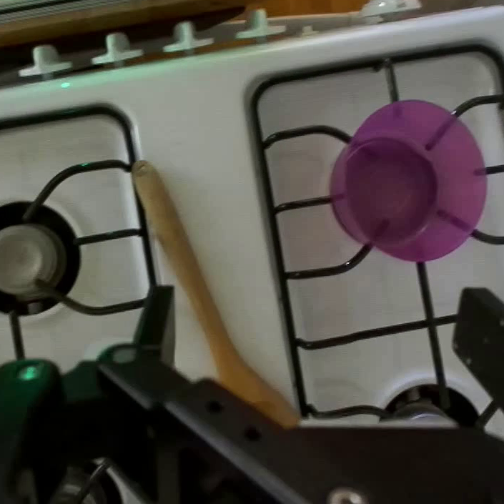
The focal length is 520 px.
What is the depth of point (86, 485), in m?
0.457
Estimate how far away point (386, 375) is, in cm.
46.2
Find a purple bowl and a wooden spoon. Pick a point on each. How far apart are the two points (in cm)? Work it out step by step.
Purple bowl: pixel (389, 196), depth ≈ 44.5 cm
Wooden spoon: pixel (196, 286), depth ≈ 43.6 cm
Difference in the image plane ≈ 18.1 cm
Depth difference = 44.5 - 43.6 = 0.9 cm
Straight-line distance = sqrt(difference in the image plane^2 + depth difference^2) = sqrt(18.1^2 + 0.9^2) = 18.1 cm
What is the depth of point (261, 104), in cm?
45.9
